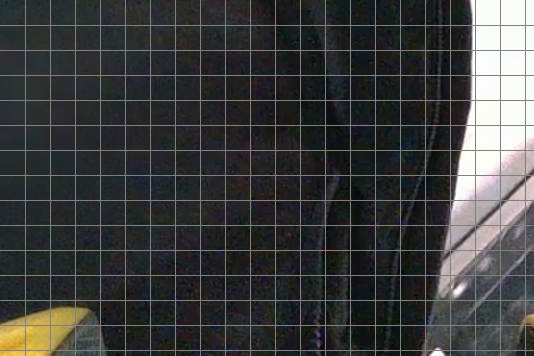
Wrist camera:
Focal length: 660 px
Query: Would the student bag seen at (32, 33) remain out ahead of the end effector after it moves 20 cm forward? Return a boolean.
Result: False
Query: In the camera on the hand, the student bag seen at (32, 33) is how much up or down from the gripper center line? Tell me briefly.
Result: 1 cm up in the wrist view.
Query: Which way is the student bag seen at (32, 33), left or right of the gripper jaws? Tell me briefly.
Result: Left.
